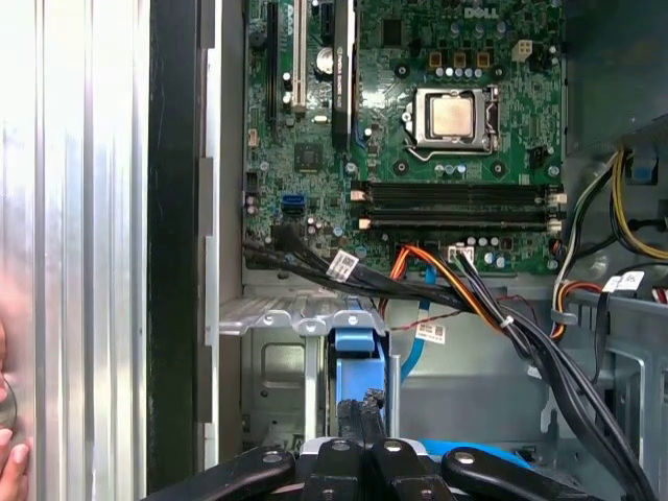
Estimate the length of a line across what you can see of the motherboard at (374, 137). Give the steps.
Actual size ≈ 24.2 cm
Opposite edges: (247, 137), (562, 137)
Size in pixels = 562 − 247 = 315 px
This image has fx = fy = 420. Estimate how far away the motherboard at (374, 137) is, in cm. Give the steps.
Distance from the camera = focal length × actual size ÷ size in pixels = 420 × 24.2 ÷ 315 = 32.3 cm
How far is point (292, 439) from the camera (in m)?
0.33
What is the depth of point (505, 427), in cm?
33.8
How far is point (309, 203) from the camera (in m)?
0.32
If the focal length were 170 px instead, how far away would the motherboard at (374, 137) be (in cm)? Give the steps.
Distance from the camera = focal length × actual size ÷ size in pixels = 170 × 24.2 ÷ 315 = 13.1 cm
